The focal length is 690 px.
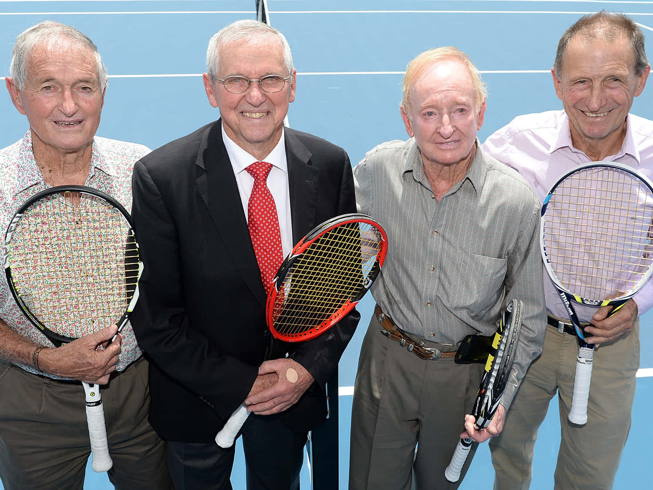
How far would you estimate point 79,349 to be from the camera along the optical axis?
103 inches

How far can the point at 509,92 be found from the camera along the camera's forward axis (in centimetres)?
945

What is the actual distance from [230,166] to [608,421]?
6.78 ft

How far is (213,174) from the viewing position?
258cm

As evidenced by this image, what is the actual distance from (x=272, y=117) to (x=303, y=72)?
7.58 meters

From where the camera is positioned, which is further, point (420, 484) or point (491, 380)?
point (420, 484)

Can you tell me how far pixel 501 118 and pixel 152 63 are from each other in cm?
514

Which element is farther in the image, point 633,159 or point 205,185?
point 633,159

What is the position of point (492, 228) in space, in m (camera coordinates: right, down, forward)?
(0.66, -0.06, 2.74)

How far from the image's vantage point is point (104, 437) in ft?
9.11

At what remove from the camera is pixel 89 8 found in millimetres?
12500

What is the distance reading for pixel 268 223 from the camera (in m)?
2.63

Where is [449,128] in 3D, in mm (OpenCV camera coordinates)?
(474, -448, 2656)

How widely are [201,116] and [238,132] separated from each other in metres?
6.19

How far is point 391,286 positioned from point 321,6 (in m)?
11.2

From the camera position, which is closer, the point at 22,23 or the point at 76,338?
the point at 76,338

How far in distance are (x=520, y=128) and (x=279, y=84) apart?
1.28 meters

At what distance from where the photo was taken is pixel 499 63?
10.4m

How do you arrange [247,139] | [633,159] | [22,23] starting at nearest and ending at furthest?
[247,139]
[633,159]
[22,23]

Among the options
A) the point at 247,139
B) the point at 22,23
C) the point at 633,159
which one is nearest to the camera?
the point at 247,139

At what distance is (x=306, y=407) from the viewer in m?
2.84

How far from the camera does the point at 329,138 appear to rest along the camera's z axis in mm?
7832

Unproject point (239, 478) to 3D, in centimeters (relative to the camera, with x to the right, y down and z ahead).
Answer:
(-52, 138, 409)
